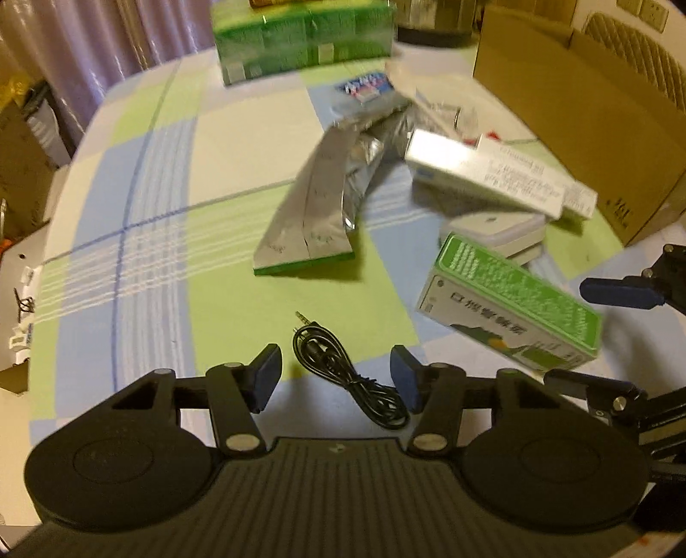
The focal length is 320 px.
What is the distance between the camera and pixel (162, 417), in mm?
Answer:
Maybe 63 mm.
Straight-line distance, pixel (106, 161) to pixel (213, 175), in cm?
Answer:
About 19 cm, straight-line.
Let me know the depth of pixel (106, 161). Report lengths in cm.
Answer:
It's 32 cm away.
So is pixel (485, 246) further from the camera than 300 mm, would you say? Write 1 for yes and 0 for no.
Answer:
0
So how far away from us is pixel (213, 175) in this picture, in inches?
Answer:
That's 11 in.
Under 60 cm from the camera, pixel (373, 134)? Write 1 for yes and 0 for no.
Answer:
1
